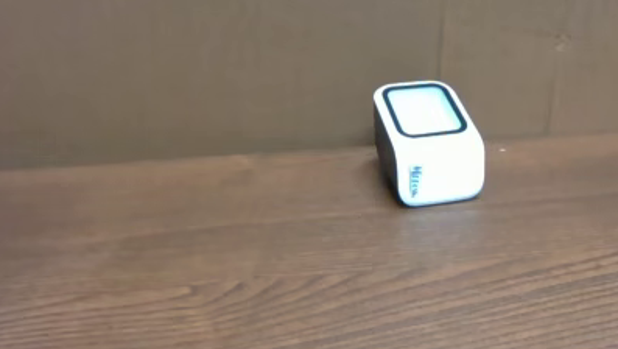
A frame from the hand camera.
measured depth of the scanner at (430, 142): 18.5 inches.
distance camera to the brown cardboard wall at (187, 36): 23.3 inches.
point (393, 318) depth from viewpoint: 13.8 inches.
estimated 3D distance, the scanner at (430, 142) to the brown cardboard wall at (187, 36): 11.9 inches.
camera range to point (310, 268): 16.2 inches.
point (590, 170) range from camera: 20.8 inches.
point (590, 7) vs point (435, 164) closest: Point (435, 164).
